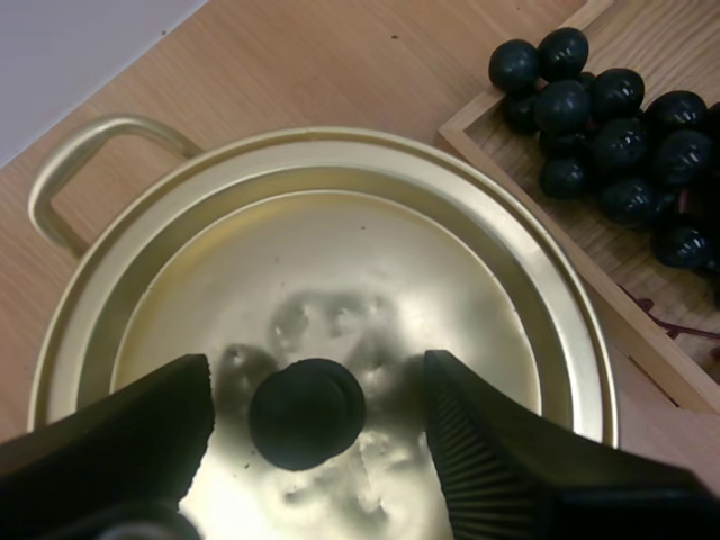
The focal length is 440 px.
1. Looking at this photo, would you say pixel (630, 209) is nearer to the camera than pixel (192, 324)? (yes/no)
no
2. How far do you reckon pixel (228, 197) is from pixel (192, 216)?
around 13 mm
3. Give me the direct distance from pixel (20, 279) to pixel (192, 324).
around 146 mm
